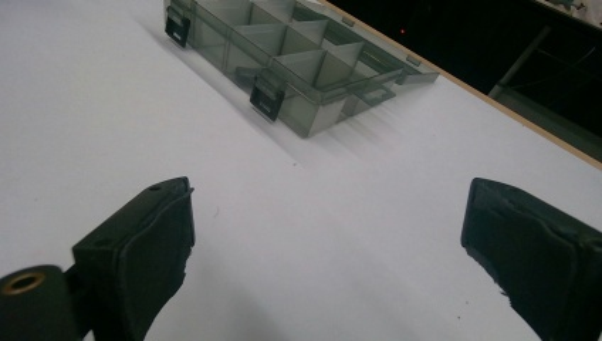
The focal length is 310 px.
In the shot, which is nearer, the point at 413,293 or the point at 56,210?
the point at 56,210

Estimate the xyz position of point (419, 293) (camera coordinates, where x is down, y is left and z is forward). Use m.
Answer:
(0.066, -0.064, 0.166)

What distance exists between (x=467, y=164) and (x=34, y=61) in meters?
0.347

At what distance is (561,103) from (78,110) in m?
1.905

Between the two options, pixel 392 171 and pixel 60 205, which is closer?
pixel 60 205

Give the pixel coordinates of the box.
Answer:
(298, 64)

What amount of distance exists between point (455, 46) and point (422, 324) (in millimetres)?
2031

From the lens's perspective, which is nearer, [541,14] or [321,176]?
[321,176]

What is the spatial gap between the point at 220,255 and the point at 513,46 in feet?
6.582

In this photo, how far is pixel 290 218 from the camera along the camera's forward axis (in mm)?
176

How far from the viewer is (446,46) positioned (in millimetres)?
1841

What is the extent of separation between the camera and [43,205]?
139 millimetres

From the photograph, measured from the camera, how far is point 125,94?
0.210 m

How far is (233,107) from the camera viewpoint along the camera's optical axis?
237mm

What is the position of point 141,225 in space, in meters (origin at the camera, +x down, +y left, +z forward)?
(0.012, 0.034, 0.065)

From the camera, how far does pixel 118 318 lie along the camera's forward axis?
0.196 feet

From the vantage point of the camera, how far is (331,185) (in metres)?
0.206

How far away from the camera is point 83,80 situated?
0.681 ft
